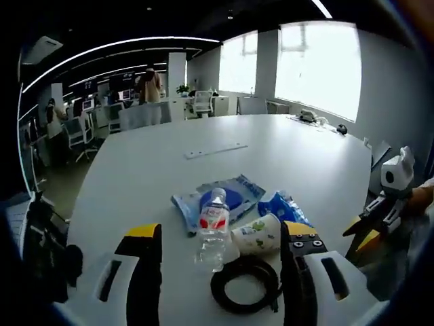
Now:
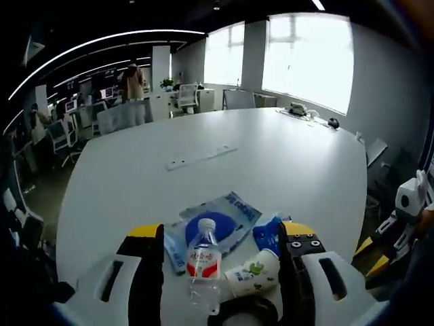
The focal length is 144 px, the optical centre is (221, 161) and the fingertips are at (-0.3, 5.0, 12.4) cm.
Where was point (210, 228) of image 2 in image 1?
[221, 194]
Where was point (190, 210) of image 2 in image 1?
[205, 185]
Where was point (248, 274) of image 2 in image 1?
[251, 230]
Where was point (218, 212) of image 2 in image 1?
[228, 188]
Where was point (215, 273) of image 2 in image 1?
[223, 227]
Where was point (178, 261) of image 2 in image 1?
[191, 224]
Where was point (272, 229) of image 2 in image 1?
[275, 205]
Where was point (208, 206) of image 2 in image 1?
[221, 184]
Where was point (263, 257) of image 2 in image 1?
[265, 219]
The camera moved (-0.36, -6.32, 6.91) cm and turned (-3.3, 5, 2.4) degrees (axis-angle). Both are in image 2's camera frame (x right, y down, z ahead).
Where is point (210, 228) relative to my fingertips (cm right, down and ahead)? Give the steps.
Match in image 1: (221, 194)
Lens distortion: too large to triangulate
Depth by eye ~ 23.6 cm
Right of the camera ~ -1.9 cm
Down from the camera ~ 11.8 cm
Offset = (right, down, depth) - fingertips = (-1.9, 11.8, 23.6) - (-0.3, 5.0, 12.4) = (-1.6, 6.8, 11.2) cm
Between the fingers? no
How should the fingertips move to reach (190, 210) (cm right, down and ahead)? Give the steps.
Match in image 1: (205, 185)
Lens distortion: too large to triangulate
Depth by eye ~ 30.5 cm
Right of the camera ~ -7.0 cm
Down from the camera ~ 10.9 cm
Offset = (right, down, depth) - fingertips = (-7.0, 10.9, 30.5) - (-0.3, 5.0, 12.4) = (-6.7, 5.9, 18.1) cm
Between the fingers? no
